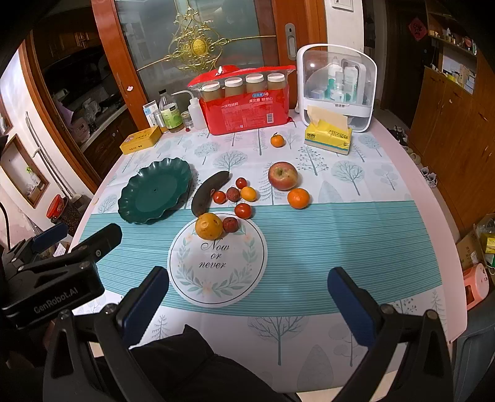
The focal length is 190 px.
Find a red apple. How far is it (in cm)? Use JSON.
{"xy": [282, 175], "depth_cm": 39.2}
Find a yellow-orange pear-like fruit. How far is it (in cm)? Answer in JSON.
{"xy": [209, 226], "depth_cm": 34.4}
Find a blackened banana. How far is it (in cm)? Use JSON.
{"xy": [209, 192], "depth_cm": 42.9}
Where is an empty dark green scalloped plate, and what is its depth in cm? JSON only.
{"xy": [155, 195], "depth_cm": 47.8}
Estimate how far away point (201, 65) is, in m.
0.570
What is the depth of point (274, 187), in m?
0.438
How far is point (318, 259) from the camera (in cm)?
32.1
